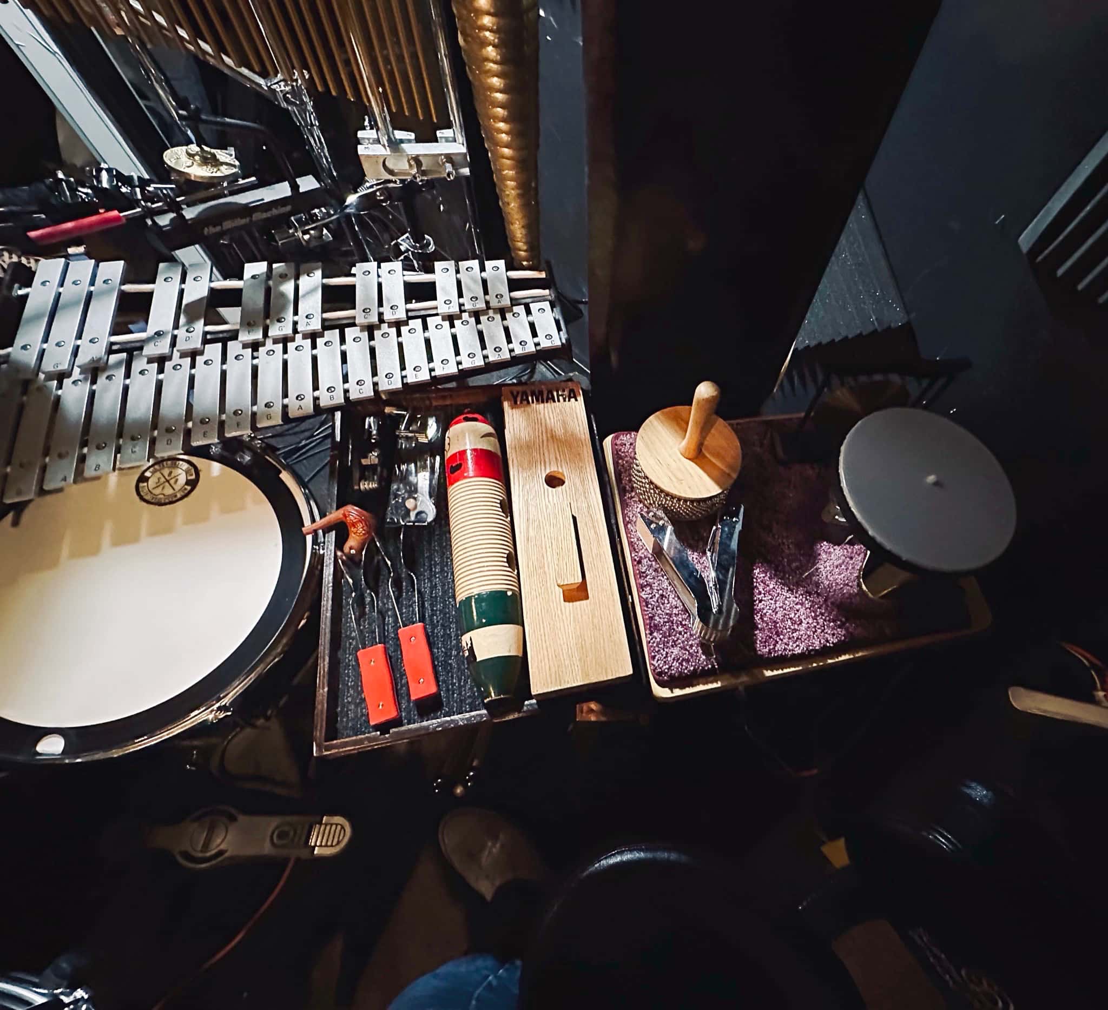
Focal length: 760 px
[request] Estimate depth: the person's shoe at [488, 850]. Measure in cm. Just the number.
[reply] 114.0
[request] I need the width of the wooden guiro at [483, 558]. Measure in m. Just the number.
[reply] 0.069
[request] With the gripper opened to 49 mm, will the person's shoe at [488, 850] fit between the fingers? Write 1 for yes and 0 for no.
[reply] 0
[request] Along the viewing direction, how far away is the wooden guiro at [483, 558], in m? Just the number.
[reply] 0.861
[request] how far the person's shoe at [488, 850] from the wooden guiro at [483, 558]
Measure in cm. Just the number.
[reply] 53.7
